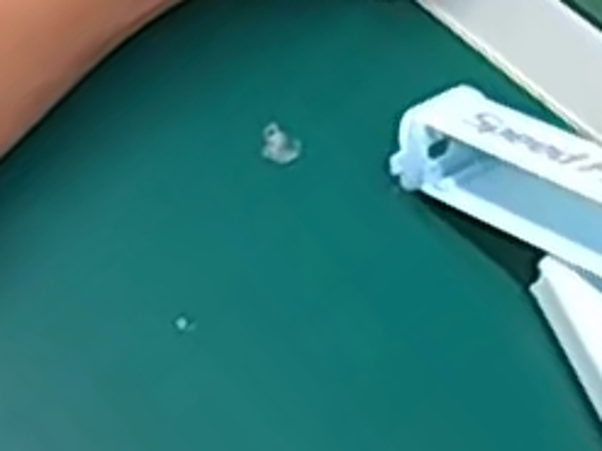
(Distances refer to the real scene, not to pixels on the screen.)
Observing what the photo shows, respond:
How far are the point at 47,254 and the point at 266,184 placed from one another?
0.08m

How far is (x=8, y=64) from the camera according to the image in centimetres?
43.6

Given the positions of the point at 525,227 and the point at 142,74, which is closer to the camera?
the point at 525,227

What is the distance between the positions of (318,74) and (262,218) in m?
0.06

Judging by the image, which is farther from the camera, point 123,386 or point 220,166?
point 220,166

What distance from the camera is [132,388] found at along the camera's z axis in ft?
1.40

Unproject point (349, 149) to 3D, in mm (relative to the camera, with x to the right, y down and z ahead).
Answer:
(16, -25, 488)

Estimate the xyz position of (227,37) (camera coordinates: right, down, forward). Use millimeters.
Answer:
(-25, -65, 504)

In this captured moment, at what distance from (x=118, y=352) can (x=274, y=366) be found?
0.05 m

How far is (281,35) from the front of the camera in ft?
1.68

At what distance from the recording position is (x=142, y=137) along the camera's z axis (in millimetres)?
475

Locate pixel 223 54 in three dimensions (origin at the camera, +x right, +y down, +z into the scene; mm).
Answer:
(-27, -59, 499)

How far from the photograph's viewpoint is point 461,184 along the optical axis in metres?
0.46

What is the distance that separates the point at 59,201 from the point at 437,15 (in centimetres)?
15.8

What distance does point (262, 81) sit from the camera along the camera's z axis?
496 millimetres

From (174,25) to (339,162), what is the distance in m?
0.08

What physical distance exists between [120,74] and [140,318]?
94 mm

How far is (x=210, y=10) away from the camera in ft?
1.67

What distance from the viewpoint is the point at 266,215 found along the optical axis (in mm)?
470

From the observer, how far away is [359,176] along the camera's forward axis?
1.578 ft
